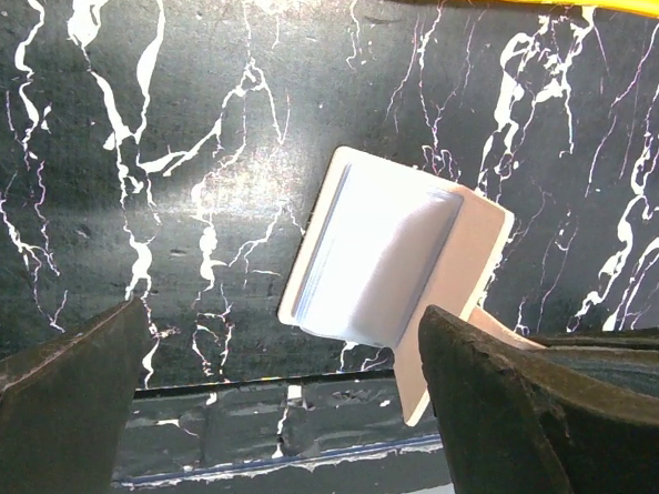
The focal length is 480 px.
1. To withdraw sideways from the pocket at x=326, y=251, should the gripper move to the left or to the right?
left
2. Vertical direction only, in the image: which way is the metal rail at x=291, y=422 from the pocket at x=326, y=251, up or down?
down
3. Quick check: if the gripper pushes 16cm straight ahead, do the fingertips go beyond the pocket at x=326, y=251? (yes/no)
yes
